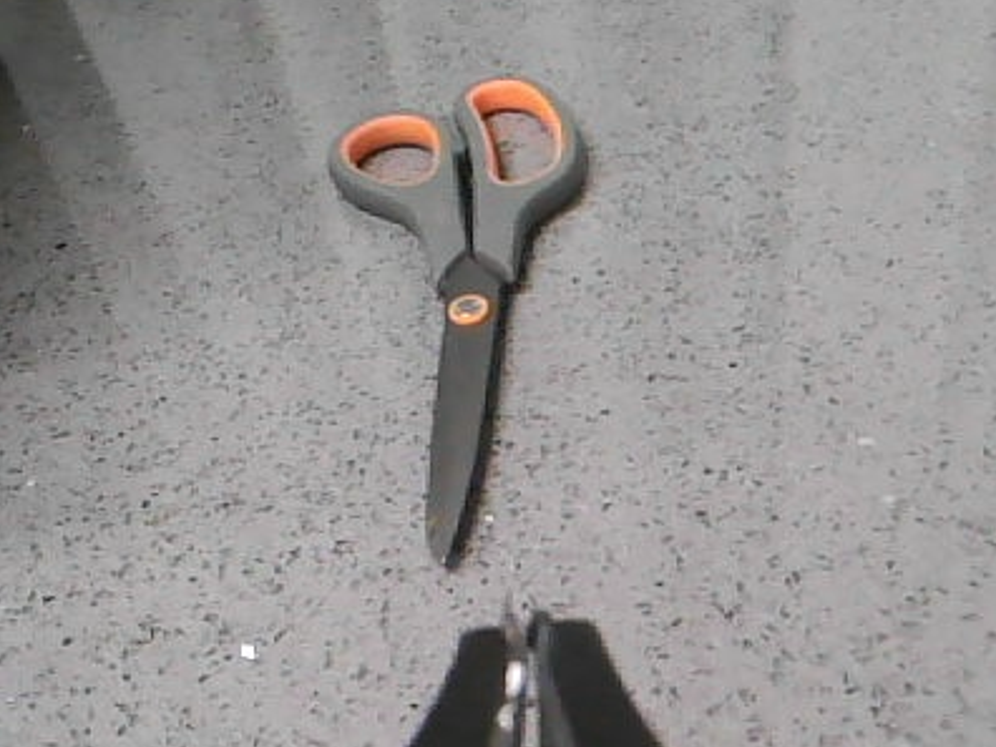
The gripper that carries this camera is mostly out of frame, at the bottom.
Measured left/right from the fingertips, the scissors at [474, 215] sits 1.3 cm to the left.
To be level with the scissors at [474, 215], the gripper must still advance 25.2 cm.
